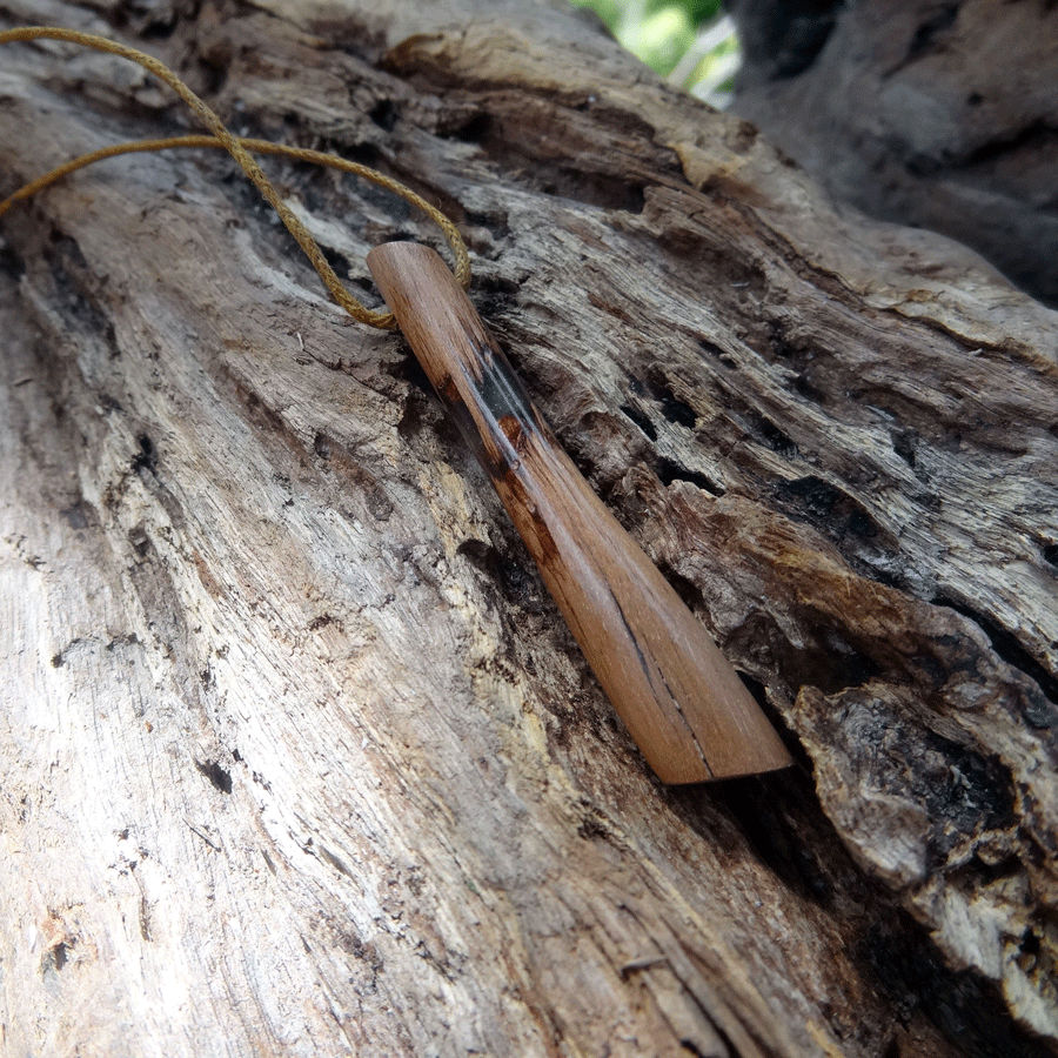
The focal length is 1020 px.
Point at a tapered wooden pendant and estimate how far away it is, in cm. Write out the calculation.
Position in the image: (580, 543)
Opposite edges: (382, 247), (735, 774)
Apparent span = √((735 - 382)² + (774 - 247)²) = 634 px
Physical span ≈ 6.2 cm
Distance from the camera = focal length × physical span / apparent span = 1020 × 6.2 / 634 = 10.0 cm
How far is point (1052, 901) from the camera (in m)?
0.086
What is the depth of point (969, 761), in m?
0.091
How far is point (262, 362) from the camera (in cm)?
11.9
